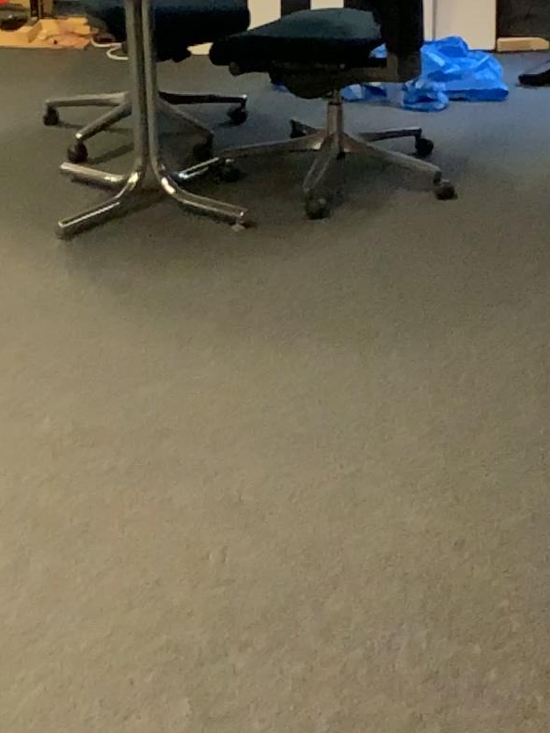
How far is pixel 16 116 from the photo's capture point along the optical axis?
4.84m

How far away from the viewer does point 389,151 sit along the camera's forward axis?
451 centimetres

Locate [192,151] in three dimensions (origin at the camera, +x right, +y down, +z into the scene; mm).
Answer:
(-250, -647, 4502)

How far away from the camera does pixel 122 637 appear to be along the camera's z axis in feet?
8.03

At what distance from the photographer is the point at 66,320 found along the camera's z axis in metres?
3.48

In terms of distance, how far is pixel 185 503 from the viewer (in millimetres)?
2794

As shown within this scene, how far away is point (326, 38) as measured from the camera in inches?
165

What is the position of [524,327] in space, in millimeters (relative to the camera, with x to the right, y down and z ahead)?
(566, -89, 3434)

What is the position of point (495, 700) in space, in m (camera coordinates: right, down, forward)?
(0.33, 0.49, 2.30)

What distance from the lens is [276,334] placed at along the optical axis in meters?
3.40

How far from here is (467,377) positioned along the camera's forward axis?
322cm

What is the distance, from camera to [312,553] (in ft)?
8.70
